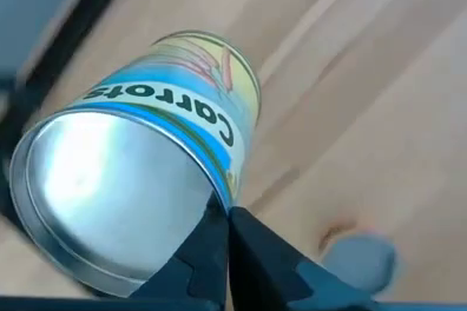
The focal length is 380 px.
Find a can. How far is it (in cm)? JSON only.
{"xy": [145, 144], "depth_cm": 12.4}
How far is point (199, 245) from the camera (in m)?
0.079
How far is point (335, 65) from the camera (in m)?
0.331
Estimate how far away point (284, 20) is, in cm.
33.2
